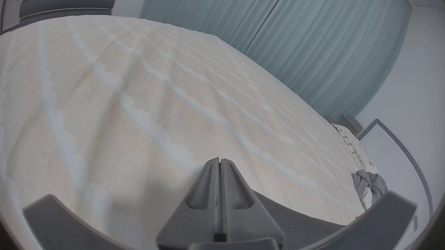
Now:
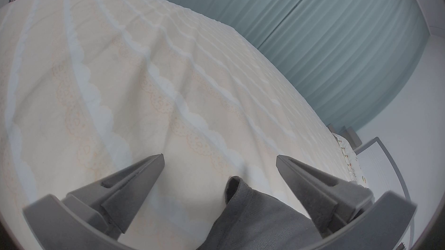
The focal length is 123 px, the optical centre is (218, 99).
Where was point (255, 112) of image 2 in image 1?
[245, 126]
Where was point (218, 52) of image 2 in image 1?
[201, 66]
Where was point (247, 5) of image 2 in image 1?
[227, 12]
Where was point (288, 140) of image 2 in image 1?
[286, 147]
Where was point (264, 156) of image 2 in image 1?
[261, 174]
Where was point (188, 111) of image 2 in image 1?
[167, 143]
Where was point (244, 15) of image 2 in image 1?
[226, 21]
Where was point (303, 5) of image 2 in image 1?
[282, 3]
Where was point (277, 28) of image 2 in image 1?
[260, 29]
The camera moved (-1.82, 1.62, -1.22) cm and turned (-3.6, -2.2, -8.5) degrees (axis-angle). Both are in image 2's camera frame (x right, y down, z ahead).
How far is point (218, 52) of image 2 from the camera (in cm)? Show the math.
In image 1: (201, 66)
Lens distortion: small
Without the rotation = (201, 66) rotated by (3.6, 2.2, 8.5) degrees = (211, 56)
Shift in x = 211 - 218 = -7 px, too small to triangulate
Depth ≈ 30.2 cm
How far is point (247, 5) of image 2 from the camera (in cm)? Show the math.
In image 1: (227, 12)
Lens distortion: too large to triangulate
Depth ≈ 108.6 cm
